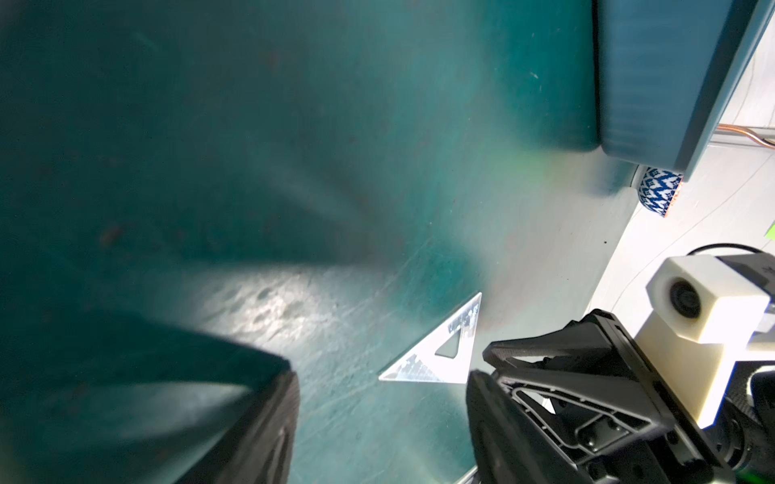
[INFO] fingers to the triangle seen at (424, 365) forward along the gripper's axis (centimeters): 6
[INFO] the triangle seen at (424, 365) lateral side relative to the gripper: right
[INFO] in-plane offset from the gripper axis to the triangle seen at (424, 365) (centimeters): right 3, down 7
